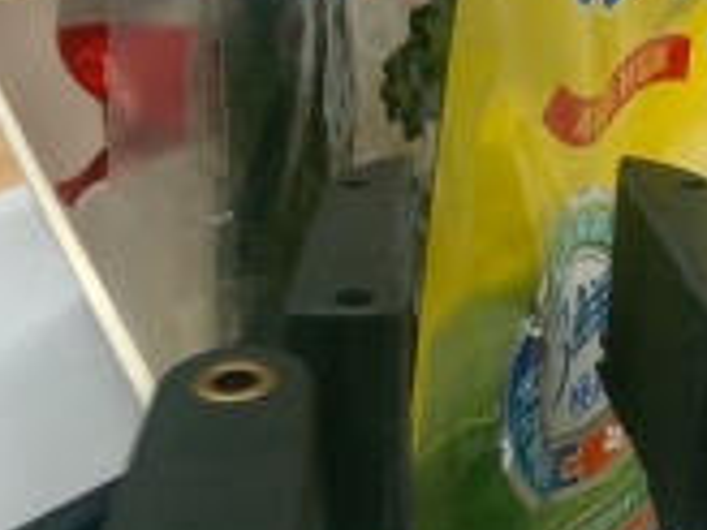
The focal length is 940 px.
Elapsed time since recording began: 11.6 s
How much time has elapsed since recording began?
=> 11.6 seconds have elapsed since recording began.
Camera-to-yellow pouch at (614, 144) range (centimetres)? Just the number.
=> 10.9
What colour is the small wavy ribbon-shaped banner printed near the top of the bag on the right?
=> The ribbon-shaped banner is red.
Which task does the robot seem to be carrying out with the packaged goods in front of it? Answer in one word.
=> Picking
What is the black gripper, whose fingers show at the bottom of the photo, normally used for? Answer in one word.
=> Grasping
